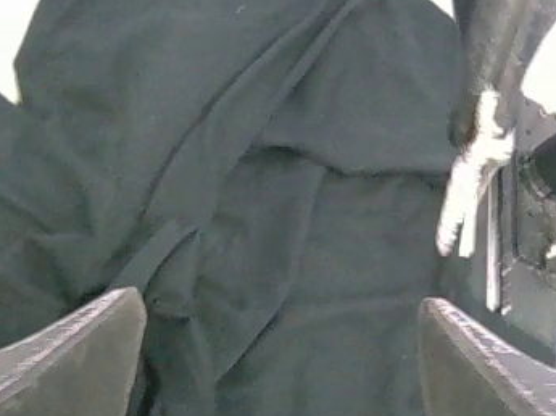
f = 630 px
Operator: How far off is the point at 487,118 from whoever took this picture?
Robot: 15.6 centimeters
Operator: Is the camera more than 60 centimeters away from the point at 215,357?
Robot: no
Operator: How far is the point at 448,262 from the point at 487,118?
Robot: 35.8 centimeters
Operator: Kindly provide the distance between the point at 255,410 and the point at 397,394.
Robot: 10.9 centimeters
Operator: If you measured straight from the point at 215,357 to the point at 452,287 with a ruler, what would you get?
Robot: 20.5 centimeters
Operator: Which is farther out, the point at 255,410 or the point at 455,4?
Robot: the point at 255,410
Operator: Check: the point at 452,287 nearer than 20 centimeters to camera?
Robot: no
